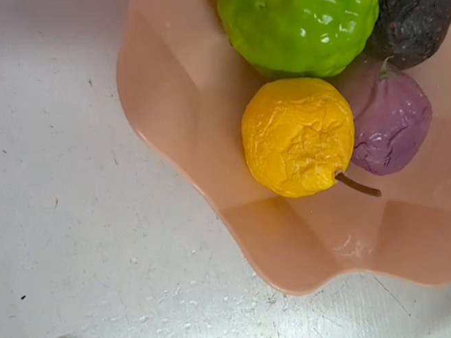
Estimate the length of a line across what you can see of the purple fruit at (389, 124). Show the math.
Real span ≈ 5.3 cm
Edges: (377, 63), (398, 170)
Span in pixels = √((398 − 377)² + (170 − 63)²) = 109 px
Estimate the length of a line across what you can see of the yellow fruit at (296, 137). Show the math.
Real span ≈ 5.1 cm
Edges: (242, 142), (354, 133)
Span in pixels = √((354 − 242)² + (142 − 133)²) = 112 px
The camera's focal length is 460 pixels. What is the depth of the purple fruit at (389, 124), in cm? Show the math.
Distance = focal length × real span / span in pixels = 460 × 5.3 / 109 = 22.4 cm
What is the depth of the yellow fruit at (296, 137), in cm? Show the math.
Distance = focal length × real span / span in pixels = 460 × 5.1 / 112 = 20.9 cm
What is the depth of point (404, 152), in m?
0.24
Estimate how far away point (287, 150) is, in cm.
20.0
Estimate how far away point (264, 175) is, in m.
0.21
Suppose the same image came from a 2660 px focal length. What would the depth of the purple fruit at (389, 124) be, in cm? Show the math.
Distance = focal length × real span / span in pixels = 2660 × 5.3 / 109 = 129.3 cm
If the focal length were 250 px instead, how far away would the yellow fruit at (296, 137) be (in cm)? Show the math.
Distance = focal length × real span / span in pixels = 250 × 5.1 / 112 = 11.4 cm
